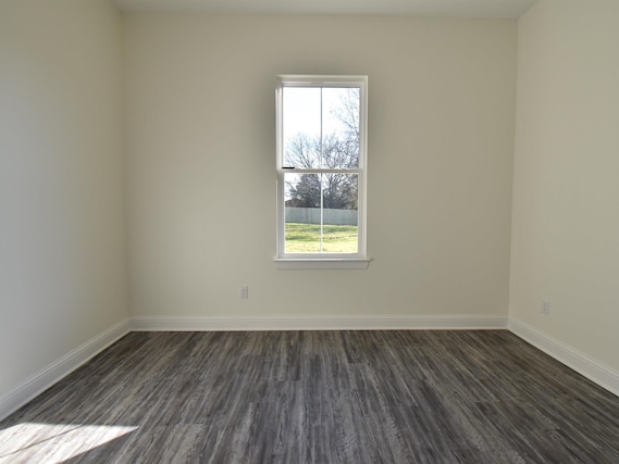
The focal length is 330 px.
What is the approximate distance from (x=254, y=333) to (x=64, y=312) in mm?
1491

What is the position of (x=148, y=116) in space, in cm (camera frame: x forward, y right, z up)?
(312, -150, 108)

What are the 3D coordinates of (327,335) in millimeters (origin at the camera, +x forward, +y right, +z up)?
(3082, 176, -969)

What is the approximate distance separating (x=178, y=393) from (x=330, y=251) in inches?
69.2

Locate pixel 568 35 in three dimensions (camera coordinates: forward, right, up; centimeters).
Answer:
(251, 202, 153)

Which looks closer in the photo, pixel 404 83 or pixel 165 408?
pixel 165 408

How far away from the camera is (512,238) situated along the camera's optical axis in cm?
317

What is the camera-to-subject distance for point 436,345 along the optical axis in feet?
9.36

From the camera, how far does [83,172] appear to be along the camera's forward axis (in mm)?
2603

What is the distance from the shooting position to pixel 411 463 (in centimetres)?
153

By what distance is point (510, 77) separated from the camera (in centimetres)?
308

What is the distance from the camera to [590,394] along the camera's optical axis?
2083 millimetres

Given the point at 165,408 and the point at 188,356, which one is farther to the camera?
the point at 188,356

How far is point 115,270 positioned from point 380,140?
8.94 feet

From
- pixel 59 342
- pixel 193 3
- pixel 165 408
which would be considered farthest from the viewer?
pixel 193 3

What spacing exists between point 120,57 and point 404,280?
3.40 m

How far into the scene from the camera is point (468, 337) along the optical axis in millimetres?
3029

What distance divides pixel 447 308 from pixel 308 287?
4.58ft

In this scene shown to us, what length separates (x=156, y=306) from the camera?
324 cm

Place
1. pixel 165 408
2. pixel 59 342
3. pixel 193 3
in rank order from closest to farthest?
pixel 165 408 < pixel 59 342 < pixel 193 3

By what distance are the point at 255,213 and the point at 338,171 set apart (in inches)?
35.8

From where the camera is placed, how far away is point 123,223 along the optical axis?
316cm
